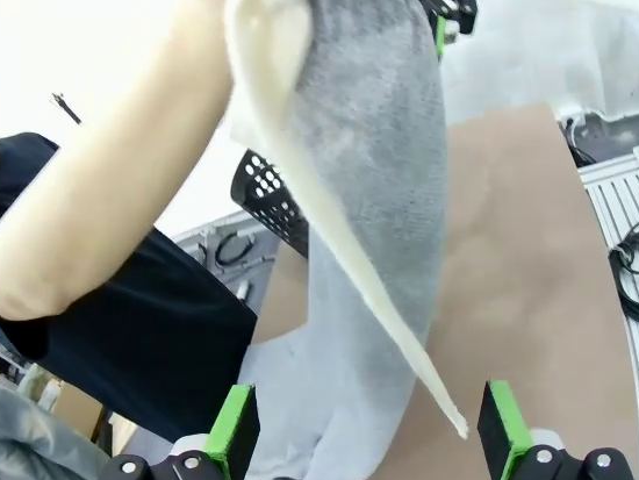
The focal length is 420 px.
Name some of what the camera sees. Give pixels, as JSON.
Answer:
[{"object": "drawstring", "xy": [322, 229]}, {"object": "grey pants", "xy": [380, 136]}]

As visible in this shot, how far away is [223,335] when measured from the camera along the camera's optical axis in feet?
2.328

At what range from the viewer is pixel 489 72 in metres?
1.698

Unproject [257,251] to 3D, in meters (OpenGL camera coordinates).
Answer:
(-0.374, -0.070, -2.512)

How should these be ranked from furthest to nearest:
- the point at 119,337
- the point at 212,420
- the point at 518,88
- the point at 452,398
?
the point at 518,88 > the point at 212,420 > the point at 119,337 > the point at 452,398

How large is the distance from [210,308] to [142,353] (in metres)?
0.158

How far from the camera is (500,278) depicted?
0.546m

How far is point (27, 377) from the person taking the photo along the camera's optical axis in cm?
232.1

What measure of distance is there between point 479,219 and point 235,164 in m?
0.842

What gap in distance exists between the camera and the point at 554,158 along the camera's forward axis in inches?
24.48

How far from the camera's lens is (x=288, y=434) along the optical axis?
0.558 meters

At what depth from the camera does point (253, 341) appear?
72.2 cm

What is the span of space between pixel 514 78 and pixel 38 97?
260.0 cm

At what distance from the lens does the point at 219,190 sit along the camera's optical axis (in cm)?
121.1

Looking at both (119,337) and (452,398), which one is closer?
(452,398)

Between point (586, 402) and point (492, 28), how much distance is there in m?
1.631

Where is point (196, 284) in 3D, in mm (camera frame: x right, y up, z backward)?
(-214, -77, -710)

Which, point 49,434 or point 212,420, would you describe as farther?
point 49,434
